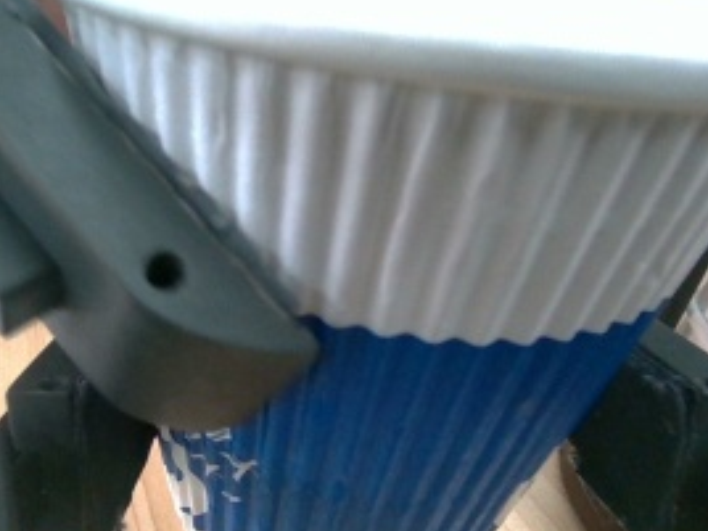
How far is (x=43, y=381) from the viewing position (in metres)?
0.061

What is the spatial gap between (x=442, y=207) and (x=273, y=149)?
0.013 meters

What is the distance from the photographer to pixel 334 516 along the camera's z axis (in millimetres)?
64

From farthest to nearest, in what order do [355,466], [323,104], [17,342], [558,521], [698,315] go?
[17,342] > [558,521] > [698,315] > [355,466] > [323,104]

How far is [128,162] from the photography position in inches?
1.81

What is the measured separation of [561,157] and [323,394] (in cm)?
2.9

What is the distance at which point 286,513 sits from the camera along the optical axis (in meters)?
0.065

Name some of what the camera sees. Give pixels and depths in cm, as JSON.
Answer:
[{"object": "cup", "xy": [431, 233], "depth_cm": 4.4}]

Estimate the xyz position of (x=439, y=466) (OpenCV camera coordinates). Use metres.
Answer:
(0.009, 0.021, 0.060)

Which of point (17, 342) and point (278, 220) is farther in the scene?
point (17, 342)

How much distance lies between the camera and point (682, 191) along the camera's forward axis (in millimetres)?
46

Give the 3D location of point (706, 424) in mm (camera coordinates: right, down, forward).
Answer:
(39, 18, 66)

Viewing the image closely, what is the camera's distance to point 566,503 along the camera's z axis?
0.601ft

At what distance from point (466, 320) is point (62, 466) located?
0.047 metres

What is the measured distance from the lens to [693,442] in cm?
6.7

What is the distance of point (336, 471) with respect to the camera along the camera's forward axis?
0.195 feet

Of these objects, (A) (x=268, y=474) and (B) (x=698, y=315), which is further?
(B) (x=698, y=315)
